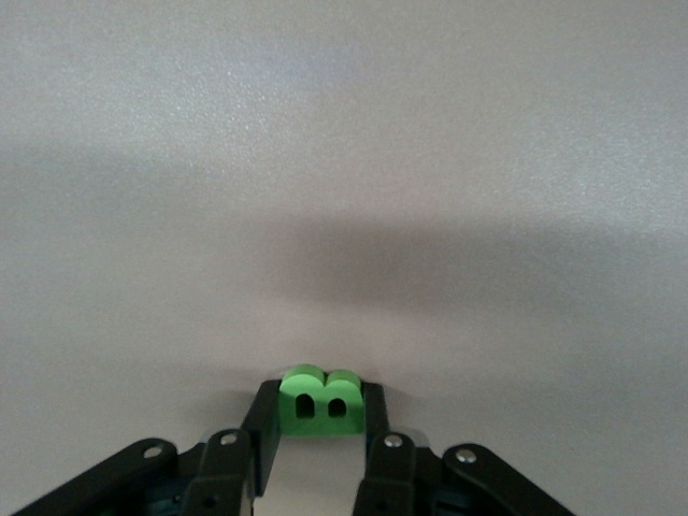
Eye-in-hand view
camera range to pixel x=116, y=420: 159 mm.
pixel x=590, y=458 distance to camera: 161 mm.
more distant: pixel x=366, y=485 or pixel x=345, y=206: Pixel x=345, y=206.
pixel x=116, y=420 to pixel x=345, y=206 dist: 120 mm.
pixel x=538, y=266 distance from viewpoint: 147 mm.
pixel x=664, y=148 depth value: 140 mm.
